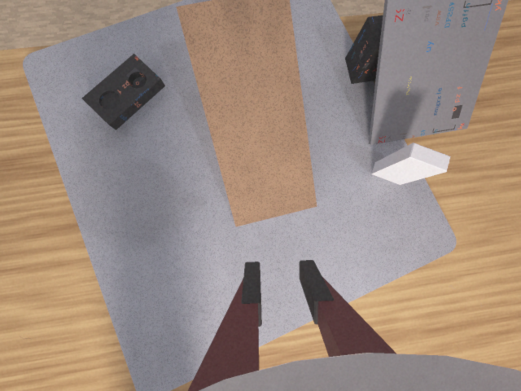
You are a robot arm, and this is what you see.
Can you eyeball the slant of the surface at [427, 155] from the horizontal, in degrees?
About 0 deg.
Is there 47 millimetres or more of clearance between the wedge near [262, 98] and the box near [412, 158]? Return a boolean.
True
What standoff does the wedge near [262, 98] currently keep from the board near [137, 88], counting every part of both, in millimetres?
About 44 millimetres.
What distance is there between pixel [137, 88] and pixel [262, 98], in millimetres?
About 152 millimetres.
